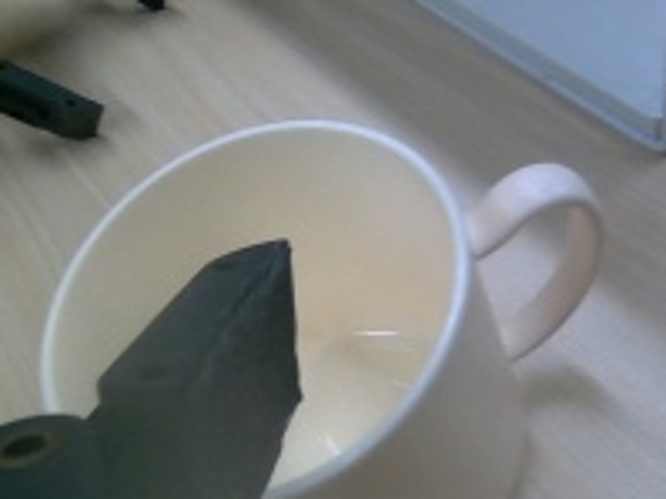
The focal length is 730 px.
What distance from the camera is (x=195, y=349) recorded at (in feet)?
0.252

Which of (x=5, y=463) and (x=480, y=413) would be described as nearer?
(x=5, y=463)

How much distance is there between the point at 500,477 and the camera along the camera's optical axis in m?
0.170

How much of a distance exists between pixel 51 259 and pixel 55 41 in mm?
134

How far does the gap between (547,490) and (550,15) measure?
174 mm

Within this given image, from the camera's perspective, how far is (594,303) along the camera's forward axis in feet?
0.692

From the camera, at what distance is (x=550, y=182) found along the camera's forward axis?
145 mm

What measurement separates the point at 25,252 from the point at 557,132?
0.205m

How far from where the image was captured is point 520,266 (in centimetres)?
22.6

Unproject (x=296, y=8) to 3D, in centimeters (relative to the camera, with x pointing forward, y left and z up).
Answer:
(33.5, 1.5, 10.9)

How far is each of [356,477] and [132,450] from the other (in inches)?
2.15

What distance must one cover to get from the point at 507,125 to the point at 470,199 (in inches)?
1.37

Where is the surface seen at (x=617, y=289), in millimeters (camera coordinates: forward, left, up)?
(211, -87, -12)

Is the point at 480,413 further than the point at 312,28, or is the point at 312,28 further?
the point at 312,28

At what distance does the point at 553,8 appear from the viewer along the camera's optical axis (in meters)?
0.266

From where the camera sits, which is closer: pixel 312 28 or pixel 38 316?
pixel 38 316

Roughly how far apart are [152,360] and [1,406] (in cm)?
21.0

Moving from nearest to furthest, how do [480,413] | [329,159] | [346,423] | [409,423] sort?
[409,423]
[480,413]
[329,159]
[346,423]

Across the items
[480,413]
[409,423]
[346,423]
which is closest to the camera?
[409,423]

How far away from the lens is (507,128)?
0.847 feet

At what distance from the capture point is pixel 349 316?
0.718 ft

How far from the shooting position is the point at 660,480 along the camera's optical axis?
178 millimetres

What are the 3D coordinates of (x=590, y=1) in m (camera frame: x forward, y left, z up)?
(0.263, -0.098, 0.094)
